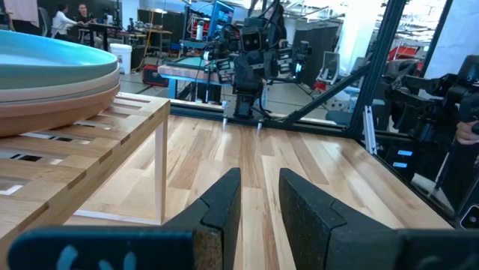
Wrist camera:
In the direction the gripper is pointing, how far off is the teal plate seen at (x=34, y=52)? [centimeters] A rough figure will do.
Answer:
16
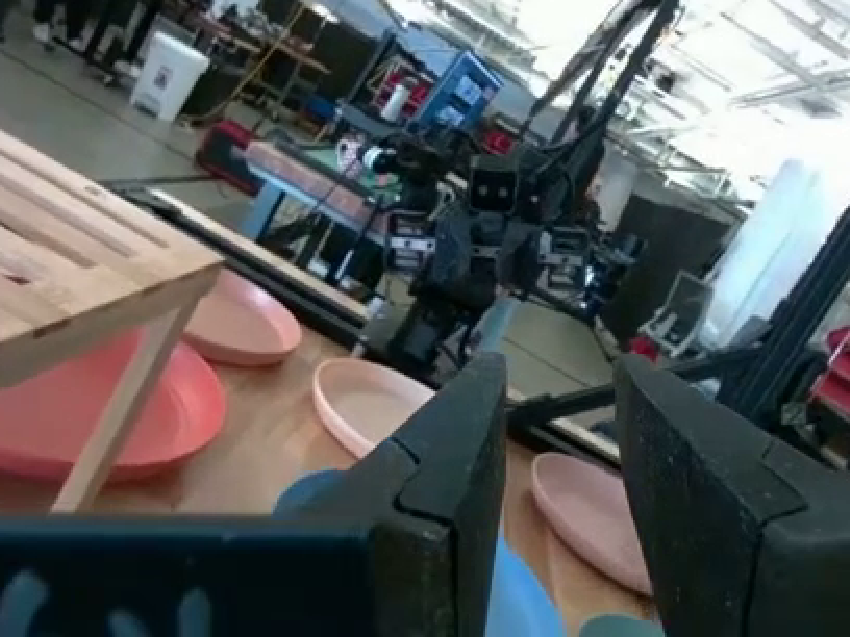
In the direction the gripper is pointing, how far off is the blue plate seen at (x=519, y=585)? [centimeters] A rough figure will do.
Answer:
26
